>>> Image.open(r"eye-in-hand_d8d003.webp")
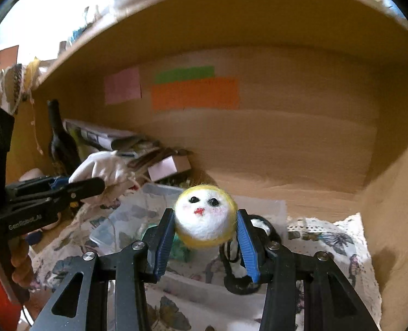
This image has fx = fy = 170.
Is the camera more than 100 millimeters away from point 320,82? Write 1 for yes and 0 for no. 1
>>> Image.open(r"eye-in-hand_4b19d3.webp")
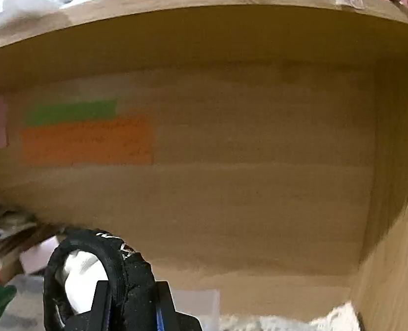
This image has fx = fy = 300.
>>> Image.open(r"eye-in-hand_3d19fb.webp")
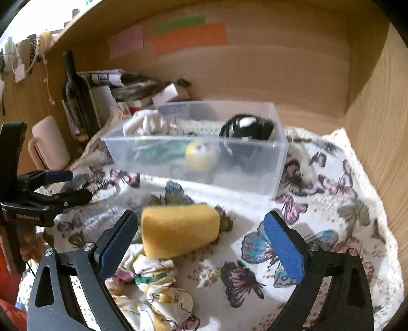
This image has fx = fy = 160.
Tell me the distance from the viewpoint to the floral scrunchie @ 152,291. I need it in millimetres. It's about 86 millimeters away.
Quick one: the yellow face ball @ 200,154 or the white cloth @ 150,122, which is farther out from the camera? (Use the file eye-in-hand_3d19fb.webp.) The white cloth, it's more distant.
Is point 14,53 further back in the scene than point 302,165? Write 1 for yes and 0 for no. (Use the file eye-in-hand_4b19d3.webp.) 0
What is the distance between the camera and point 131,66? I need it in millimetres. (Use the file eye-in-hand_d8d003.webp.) That's 343 millimeters.
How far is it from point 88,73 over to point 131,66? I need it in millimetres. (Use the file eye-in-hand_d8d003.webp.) Somewhere around 116 millimeters.
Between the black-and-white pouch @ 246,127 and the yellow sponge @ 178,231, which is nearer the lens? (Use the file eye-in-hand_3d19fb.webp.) The closer one is the yellow sponge.
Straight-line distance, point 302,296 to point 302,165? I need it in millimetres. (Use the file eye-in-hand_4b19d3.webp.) ~198 millimeters
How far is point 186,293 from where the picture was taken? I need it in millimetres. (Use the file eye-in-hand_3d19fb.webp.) Estimated at 91 millimeters.
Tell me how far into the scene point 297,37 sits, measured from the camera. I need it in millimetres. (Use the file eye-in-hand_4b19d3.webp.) That's 245 millimeters.
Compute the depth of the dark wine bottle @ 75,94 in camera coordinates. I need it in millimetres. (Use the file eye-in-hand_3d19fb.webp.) Somewhere near 254 millimeters.
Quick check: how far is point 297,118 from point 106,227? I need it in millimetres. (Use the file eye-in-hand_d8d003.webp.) 379 millimeters
